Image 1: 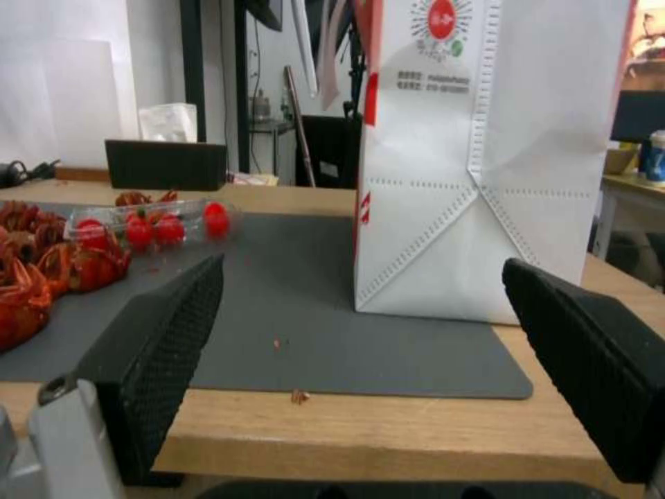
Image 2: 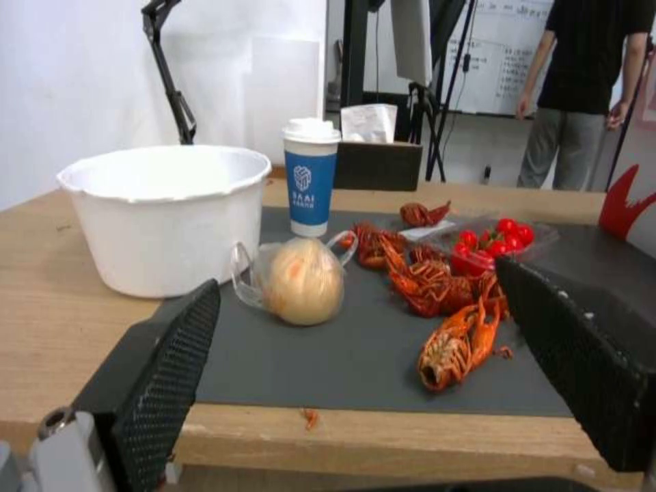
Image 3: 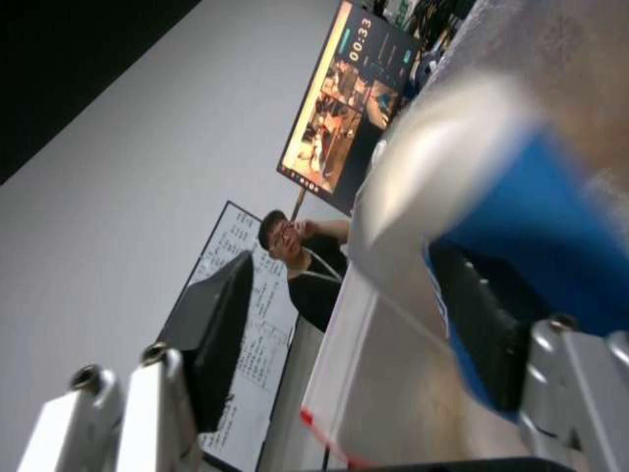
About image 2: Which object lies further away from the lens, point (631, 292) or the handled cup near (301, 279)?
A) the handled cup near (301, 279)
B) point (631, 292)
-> B
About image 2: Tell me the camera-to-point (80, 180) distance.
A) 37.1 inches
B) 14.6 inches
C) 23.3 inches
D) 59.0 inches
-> B
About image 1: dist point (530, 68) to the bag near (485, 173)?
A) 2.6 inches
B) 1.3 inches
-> A
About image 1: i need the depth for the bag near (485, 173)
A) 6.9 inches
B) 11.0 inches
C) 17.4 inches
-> B
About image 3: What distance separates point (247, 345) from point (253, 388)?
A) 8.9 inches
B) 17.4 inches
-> A
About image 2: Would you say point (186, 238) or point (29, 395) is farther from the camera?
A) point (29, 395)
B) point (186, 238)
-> B
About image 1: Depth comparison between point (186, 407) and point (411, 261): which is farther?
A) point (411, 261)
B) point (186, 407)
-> A
